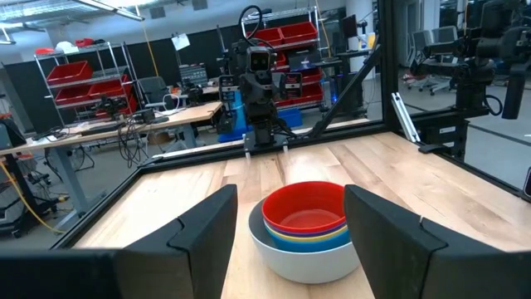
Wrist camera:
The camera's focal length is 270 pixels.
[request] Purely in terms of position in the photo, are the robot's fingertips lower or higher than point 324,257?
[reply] Higher.
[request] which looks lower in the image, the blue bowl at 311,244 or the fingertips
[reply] The blue bowl at 311,244.
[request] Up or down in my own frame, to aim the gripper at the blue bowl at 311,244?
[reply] Down.
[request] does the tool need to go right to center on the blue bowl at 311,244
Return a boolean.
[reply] True
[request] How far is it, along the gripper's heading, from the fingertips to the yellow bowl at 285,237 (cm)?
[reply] Approximately 15.3 centimetres.
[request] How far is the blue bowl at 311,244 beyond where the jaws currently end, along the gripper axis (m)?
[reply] Roughly 0.140 metres.
